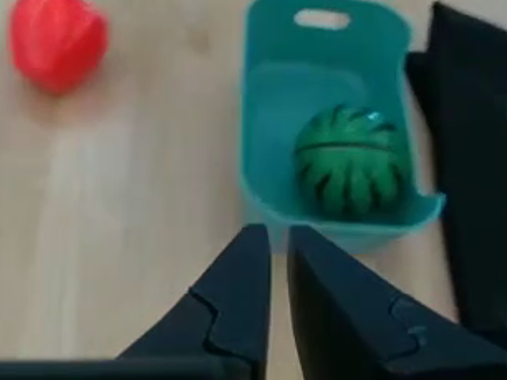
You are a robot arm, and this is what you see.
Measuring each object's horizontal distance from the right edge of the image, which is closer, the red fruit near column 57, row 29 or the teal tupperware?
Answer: the teal tupperware
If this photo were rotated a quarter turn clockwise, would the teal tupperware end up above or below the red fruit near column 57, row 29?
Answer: below
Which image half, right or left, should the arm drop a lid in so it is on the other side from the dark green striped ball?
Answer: left
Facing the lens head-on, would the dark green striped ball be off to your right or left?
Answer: left
